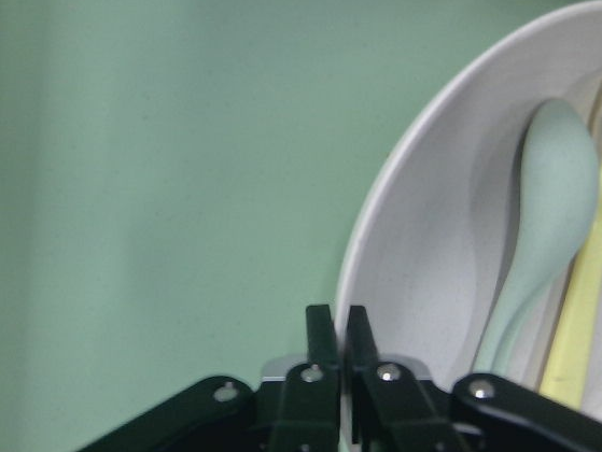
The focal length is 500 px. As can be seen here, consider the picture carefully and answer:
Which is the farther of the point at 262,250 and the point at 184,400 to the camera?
the point at 262,250

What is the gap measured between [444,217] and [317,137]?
2.15 inches

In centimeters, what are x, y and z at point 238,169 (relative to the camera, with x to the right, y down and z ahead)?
(-2.2, -2.0, 17.9)

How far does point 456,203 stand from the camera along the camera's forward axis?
17.2cm

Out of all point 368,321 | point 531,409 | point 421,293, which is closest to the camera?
point 531,409

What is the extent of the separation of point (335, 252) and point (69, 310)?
99 mm

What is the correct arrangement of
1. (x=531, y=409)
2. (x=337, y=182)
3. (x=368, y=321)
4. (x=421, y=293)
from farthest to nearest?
(x=337, y=182) → (x=421, y=293) → (x=368, y=321) → (x=531, y=409)

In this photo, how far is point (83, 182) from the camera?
0.529 ft

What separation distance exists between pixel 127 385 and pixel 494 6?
0.669 ft

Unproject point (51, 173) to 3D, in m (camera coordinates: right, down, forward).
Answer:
(-0.078, -0.016, 0.157)

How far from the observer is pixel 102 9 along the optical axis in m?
0.151

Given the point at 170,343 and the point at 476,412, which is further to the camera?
the point at 170,343

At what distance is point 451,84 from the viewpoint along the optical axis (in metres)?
0.148

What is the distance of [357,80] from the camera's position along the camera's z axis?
187 millimetres

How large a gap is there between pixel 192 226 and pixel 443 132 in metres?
0.090

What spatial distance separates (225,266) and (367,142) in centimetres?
7.2

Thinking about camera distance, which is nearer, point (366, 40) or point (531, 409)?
point (531, 409)

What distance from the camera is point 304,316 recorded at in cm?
20.3

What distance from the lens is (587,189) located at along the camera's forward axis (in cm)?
17.6

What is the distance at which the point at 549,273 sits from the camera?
0.613 feet

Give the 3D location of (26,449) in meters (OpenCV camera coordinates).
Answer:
(-0.096, 0.078, 0.176)

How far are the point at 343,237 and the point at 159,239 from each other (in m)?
0.071

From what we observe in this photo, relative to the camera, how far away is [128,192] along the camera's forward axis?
16.7cm
